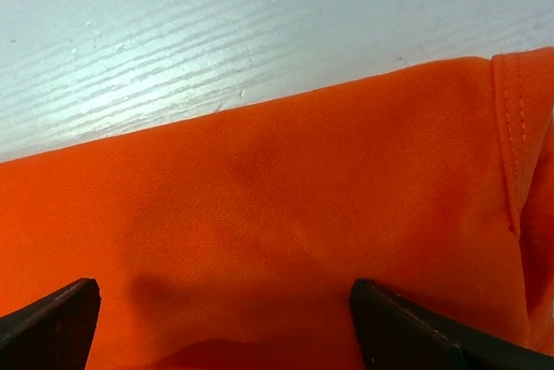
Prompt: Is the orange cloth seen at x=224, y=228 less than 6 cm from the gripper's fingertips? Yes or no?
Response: yes

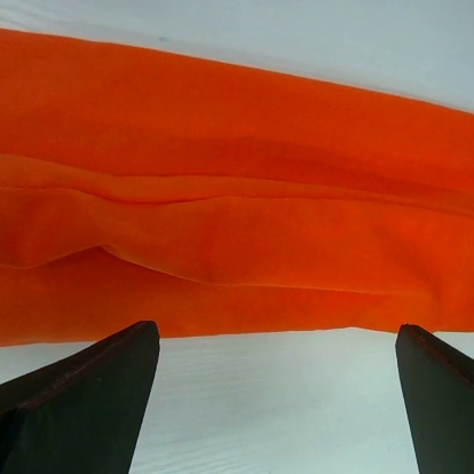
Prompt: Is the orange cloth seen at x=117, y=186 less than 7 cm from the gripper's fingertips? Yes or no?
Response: no

